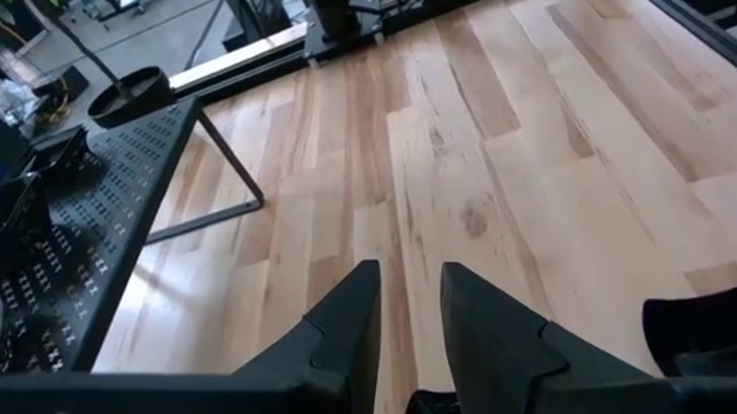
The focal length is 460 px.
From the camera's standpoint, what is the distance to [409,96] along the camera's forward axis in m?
0.550

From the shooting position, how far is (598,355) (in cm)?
6.4

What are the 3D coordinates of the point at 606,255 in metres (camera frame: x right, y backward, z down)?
(0.167, -0.316, 0.034)

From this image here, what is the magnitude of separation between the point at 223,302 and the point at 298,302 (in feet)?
0.268

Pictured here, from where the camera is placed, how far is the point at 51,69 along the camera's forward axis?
380.5 centimetres

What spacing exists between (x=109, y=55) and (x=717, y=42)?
453.8 cm

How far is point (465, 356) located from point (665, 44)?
491 mm

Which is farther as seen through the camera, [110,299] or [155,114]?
[155,114]

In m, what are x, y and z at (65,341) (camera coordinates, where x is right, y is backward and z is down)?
(-0.167, -0.251, 0.074)

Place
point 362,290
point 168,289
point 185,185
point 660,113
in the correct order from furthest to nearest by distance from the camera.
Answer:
point 185,185 > point 168,289 > point 660,113 > point 362,290

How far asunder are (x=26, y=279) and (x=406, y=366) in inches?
10.55

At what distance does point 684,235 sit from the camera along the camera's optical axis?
0.305 metres

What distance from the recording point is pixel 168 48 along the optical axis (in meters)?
3.416

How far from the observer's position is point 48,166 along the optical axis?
1.273ft

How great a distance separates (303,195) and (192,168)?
219 millimetres

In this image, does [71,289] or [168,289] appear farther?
[168,289]

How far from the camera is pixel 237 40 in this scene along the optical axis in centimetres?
199.6

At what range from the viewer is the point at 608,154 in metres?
0.377

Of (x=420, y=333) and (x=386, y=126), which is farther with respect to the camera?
(x=386, y=126)

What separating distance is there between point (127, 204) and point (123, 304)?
0.194 metres

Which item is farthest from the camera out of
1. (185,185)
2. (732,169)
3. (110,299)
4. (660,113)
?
(185,185)

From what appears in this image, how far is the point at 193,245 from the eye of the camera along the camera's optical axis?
50.3cm

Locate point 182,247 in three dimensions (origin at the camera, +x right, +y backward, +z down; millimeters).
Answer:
(-206, -508, 45)
